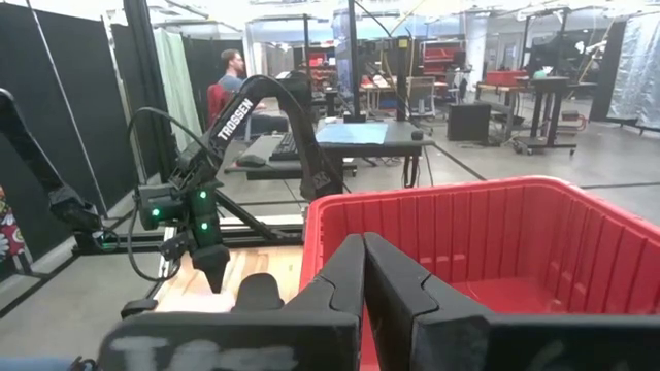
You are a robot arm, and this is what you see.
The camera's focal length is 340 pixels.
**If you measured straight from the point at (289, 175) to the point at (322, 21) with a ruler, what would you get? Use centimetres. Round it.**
387 cm

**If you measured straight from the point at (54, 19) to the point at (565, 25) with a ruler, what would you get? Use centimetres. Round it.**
569 cm

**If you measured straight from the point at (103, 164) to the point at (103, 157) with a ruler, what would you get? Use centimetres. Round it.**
7 cm

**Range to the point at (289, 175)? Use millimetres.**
1278 mm

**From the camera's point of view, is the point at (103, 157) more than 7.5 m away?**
no

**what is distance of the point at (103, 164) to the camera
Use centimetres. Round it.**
314 cm

